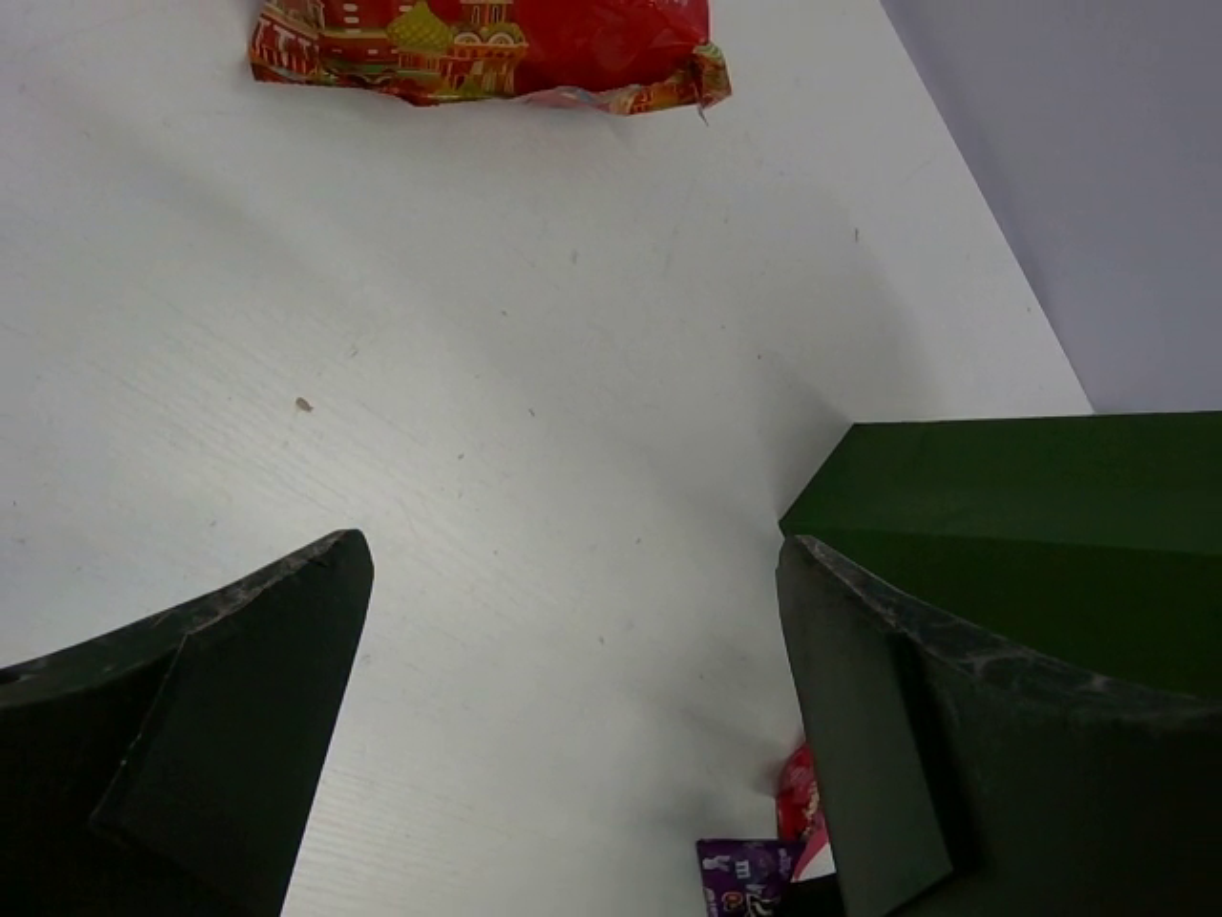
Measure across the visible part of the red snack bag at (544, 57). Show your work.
Physical size: about 19.4 cm
Edges: (251, 57), (722, 57)
Apparent size = 722 - 251 = 471 px
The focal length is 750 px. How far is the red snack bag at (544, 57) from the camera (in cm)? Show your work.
Distance = focal length * physical size / apparent size = 750 * 19.4 / 471 = 30.9 cm
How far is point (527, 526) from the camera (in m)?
0.353
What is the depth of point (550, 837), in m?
0.363
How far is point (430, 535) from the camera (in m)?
0.322
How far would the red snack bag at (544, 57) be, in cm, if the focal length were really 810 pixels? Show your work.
Distance = focal length * physical size / apparent size = 810 * 19.4 / 471 = 33.4 cm
